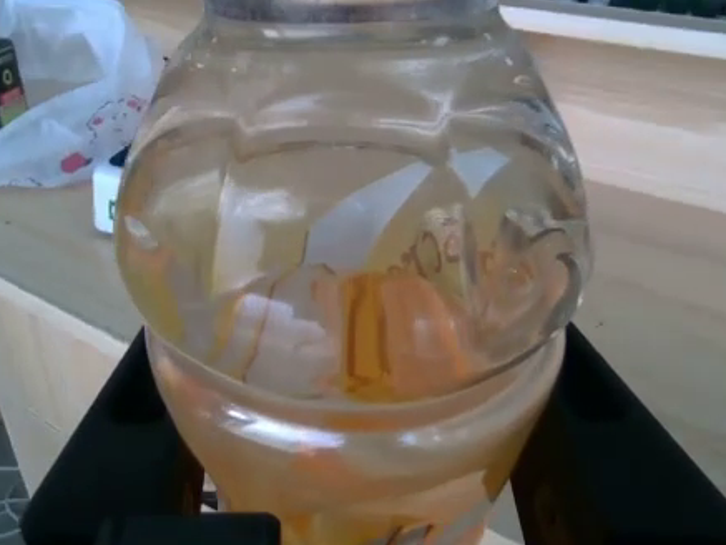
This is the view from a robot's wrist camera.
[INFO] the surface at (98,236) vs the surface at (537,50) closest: the surface at (98,236)
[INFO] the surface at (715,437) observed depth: 340mm
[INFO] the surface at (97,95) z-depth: 523mm
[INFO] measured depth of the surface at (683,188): 623mm
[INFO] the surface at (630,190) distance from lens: 642mm
